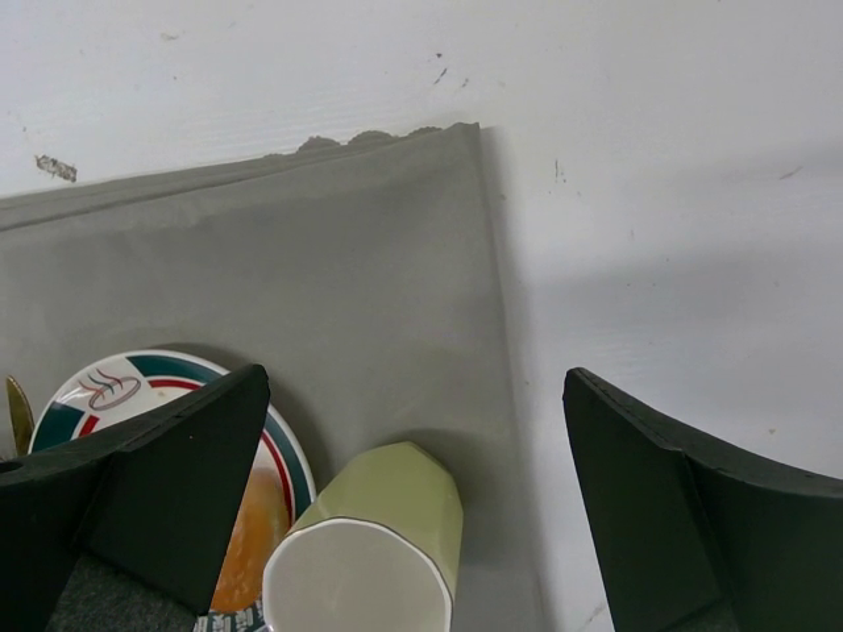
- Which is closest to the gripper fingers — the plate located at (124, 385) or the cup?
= cup
